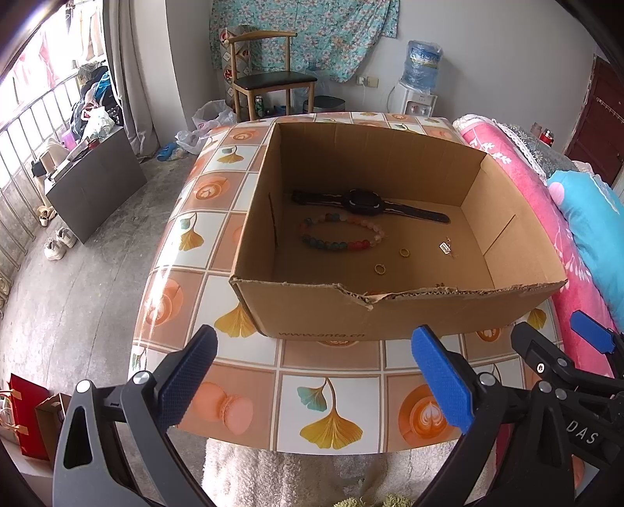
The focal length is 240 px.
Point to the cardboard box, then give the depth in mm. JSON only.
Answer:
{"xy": [312, 308], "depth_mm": 149}

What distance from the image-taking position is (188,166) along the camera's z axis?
1.182 metres

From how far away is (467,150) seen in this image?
9.90 inches

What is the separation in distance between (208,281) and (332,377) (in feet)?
0.544

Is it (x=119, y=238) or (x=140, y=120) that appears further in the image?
(x=140, y=120)

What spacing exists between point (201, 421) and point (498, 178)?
1.431 feet

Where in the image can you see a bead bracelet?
[339,234]

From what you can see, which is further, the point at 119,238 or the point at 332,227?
the point at 119,238

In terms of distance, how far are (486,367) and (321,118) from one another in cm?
61.6

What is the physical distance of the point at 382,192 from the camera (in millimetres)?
325

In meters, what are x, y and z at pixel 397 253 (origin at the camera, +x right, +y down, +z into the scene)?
(0.102, -0.011, 0.276)

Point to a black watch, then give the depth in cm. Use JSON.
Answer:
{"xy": [365, 203], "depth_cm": 30.4}

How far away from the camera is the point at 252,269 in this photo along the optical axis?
167mm

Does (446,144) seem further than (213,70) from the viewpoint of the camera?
No

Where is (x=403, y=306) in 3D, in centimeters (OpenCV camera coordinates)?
(5.8, 2.7, 14.2)

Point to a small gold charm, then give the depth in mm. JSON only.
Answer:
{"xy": [445, 247], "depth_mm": 284}

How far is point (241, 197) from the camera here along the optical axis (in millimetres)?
332

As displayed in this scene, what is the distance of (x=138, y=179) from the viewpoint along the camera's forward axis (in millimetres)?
1051

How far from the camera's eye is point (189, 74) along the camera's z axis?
1.028 metres

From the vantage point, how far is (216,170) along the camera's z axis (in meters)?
0.372

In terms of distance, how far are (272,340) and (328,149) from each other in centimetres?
23.1
